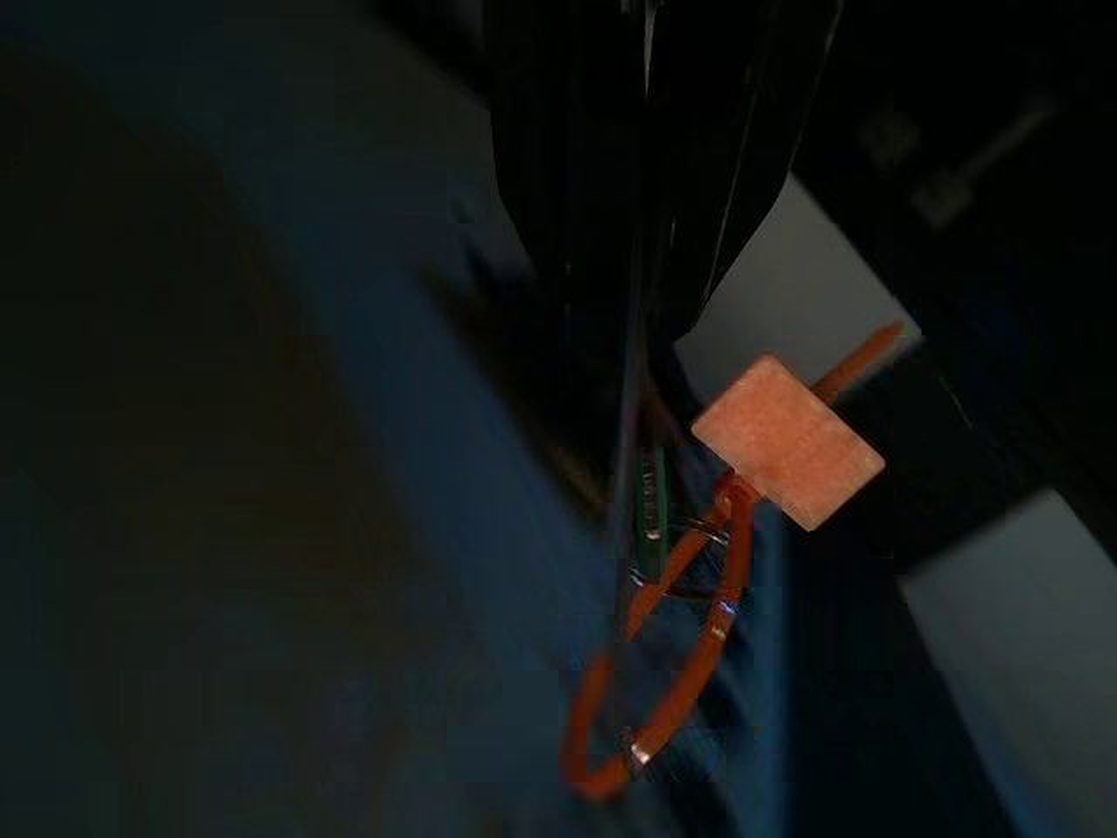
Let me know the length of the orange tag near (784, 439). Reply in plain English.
At its longest, the orange tag near (784, 439) measures roughly 4.5 cm.
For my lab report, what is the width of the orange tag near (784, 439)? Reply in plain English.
A gripper closing on the orange tag near (784, 439) needs an opening of about 3.0 cm.
